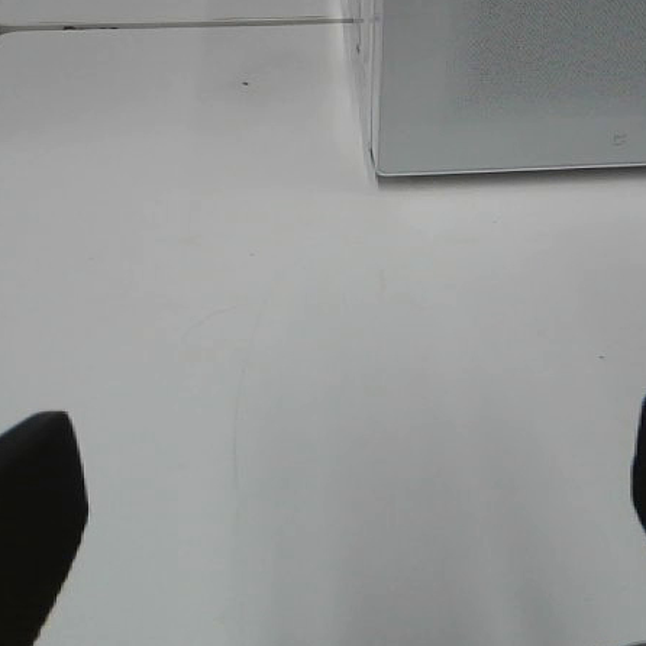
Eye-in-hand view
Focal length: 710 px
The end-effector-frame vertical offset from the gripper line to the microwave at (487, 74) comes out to 4.1 centimeters up.
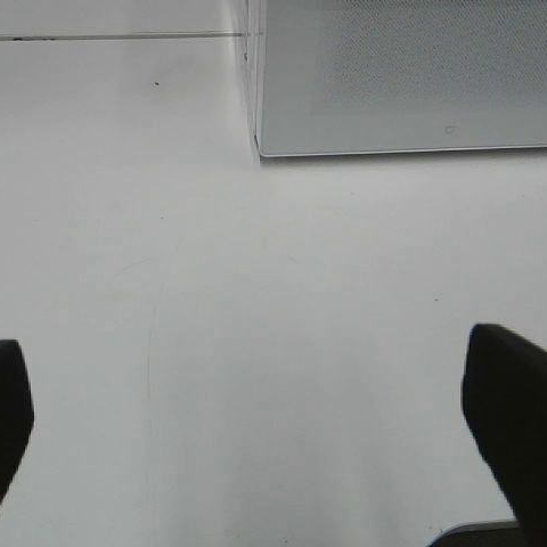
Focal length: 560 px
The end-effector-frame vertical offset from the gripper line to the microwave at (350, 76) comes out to 3.9 centimeters up.
